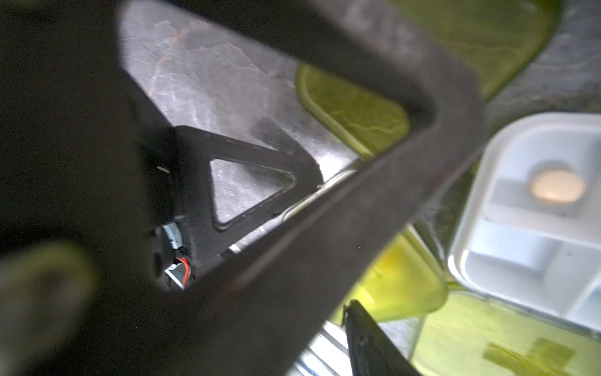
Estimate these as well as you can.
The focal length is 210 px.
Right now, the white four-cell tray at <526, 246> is 3.7 in from the gripper tips.
